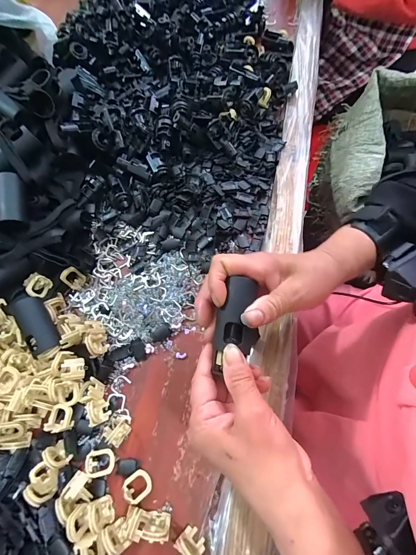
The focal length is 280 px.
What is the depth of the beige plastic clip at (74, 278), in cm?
34.4
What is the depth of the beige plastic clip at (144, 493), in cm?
25.7
